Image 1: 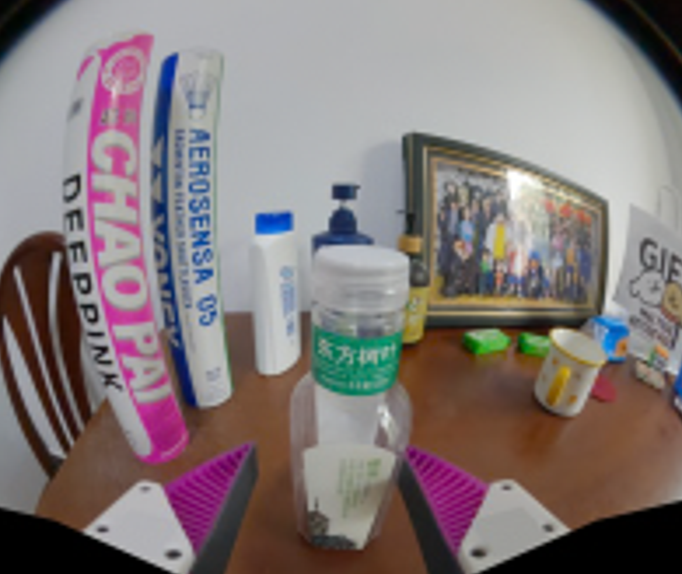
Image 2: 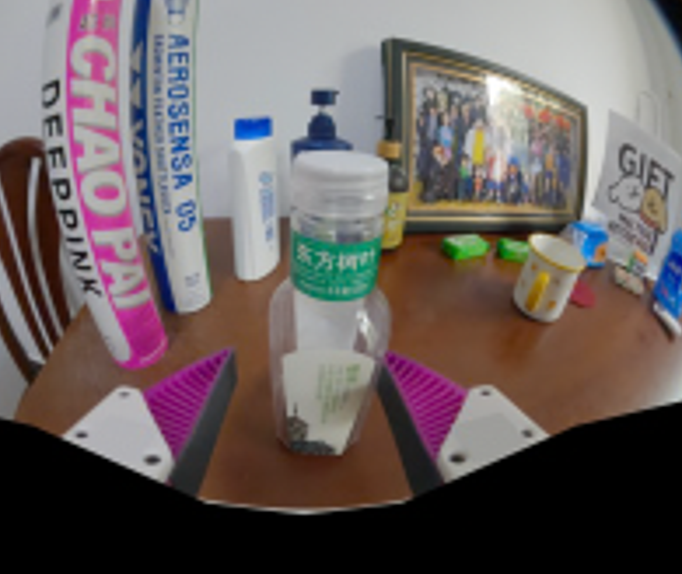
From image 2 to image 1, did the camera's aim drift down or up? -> Up.
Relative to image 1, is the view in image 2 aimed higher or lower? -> Lower.
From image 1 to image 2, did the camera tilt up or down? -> Down.
